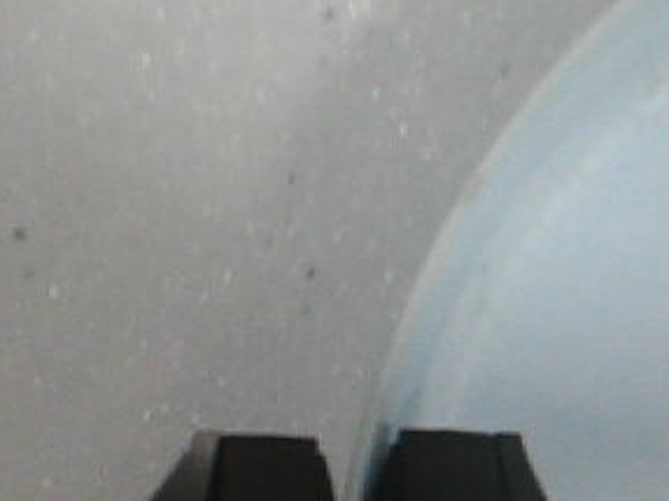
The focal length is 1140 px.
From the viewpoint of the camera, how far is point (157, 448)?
13.7 cm

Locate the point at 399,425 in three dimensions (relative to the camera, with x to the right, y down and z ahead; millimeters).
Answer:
(8, 21, 137)

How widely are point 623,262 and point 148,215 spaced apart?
5.8 centimetres

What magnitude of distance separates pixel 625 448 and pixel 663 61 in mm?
47

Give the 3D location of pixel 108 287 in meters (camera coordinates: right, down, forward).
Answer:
(-0.027, 0.005, 0.138)

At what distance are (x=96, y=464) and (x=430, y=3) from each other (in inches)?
2.73

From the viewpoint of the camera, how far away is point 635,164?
0.14 meters

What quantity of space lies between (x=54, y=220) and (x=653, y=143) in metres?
0.07

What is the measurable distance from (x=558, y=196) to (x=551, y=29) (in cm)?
2.1

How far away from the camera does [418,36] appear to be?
0.466 feet

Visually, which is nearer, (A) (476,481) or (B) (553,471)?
(A) (476,481)

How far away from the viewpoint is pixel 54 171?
0.455ft

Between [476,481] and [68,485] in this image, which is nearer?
[476,481]

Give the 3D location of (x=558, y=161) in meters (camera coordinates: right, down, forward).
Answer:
(0.027, -0.011, 0.139)

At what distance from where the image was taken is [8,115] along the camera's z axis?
0.455 ft

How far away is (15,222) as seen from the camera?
0.14 metres

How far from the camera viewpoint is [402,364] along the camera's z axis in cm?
13.8

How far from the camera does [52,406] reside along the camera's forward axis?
137mm

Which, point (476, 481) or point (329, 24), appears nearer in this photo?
point (476, 481)

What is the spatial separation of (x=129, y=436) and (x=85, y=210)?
2.8cm

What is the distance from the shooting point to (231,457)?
4.27 inches
